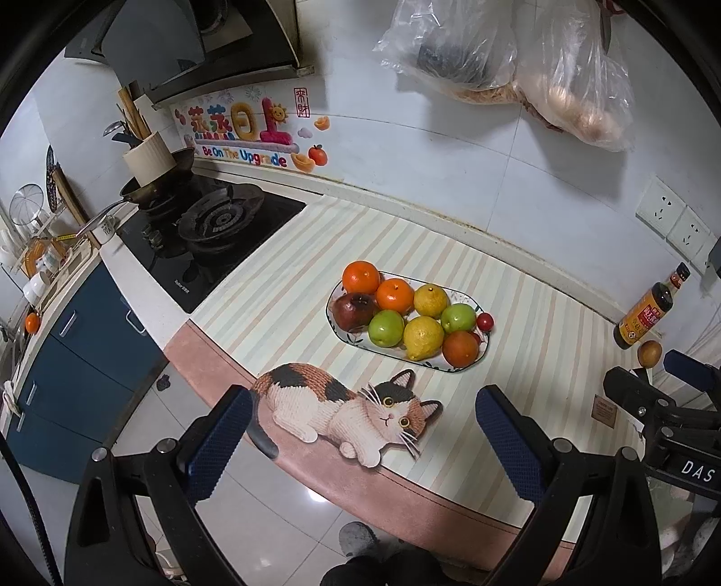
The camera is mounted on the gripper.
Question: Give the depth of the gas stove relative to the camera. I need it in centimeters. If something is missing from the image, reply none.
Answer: 60.6 cm

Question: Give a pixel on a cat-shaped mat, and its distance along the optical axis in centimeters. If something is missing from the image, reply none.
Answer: (347, 408), 39.2 cm

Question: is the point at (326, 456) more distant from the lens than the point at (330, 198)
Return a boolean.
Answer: false

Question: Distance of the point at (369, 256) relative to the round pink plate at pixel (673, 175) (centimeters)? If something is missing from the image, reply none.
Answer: none

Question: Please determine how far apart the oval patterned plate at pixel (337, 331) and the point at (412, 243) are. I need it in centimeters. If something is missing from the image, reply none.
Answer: 27.7 cm

